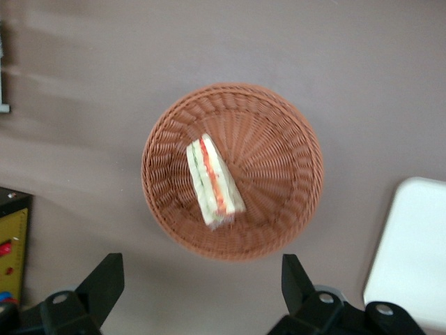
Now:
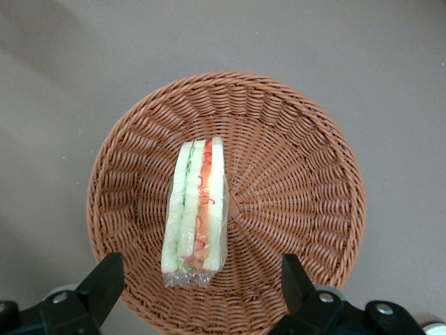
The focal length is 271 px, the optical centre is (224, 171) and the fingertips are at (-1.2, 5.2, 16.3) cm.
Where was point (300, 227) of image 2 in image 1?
[284, 179]
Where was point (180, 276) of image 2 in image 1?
[217, 222]
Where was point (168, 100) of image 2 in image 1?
[174, 116]
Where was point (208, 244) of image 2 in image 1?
[224, 200]
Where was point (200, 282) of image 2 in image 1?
[228, 221]
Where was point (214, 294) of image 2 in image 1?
[243, 224]
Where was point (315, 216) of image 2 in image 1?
[294, 170]
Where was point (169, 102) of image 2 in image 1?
[175, 116]
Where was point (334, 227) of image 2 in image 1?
[306, 177]
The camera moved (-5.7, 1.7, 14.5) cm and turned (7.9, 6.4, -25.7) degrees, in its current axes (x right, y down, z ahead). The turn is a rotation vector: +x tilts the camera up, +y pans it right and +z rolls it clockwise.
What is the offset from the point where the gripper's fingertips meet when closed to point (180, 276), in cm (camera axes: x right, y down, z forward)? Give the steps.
In image 1: (217, 222)
Lens distortion: small
Corrected for the turn = (217, 222) rotated by (-7.9, -6.4, 25.7) degrees = (156, 246)
Disparity in y = 246 − 276 = -30 px
Pixels from centre = 246 − 171 = 75 px
Depth = (focal length × move down − pixels from centre × move ahead) / disparity = (271 × 1.7 − 75 × 14.5) / (-30) = (460.7 − 1087.5) / (-30) = -626.8 / (-30) = 20.9 cm
Right of the camera = (x − centre x) × depth / focal length = (180 − 224) × 20.9 / 271 = -3.4 cm
Down from the camera = (y − centre y) × depth / focal length = (276 − 171) × 20.9 / 271 = 8.1 cm
From the fingertips = (right, down, depth) − fingertips = (-3.4, 8.1, 20.9) − (-1.2, 5.2, 16.3) = (-2.2, 2.9, 4.6) cm
Between the fingers? no
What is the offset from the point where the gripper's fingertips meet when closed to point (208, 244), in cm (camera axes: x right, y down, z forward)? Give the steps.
In image 1: (224, 200)
Lens distortion: small
Corrected for the turn = (224, 200) rotated by (-7.9, -6.4, 25.7) degrees = (173, 228)
Disparity in x = 173 − 208 = -35 px
Pixels from centre = 173 − 224 = -51 px
Depth = (focal length × move right − pixels from centre × move ahead) / disparity = (271 × (-5.7) − (-51) × 14.5) / (-35) = (-1544.7 − (-739.5)) / (-35) = -805.2 / (-35) = 23.0 cm
Right of the camera = (x − centre x) × depth / focal length = (208 − 224) × 23.0 / 271 = -1.4 cm
Down from the camera = (y − centre y) × depth / focal length = (244 − 171) × 23.0 / 271 = 6.2 cm
From the fingertips = (right, down, depth) − fingertips = (-1.4, 6.2, 23.0) − (-1.2, 5.2, 16.3) = (-0.2, 1.0, 6.7) cm
Between the fingers? no
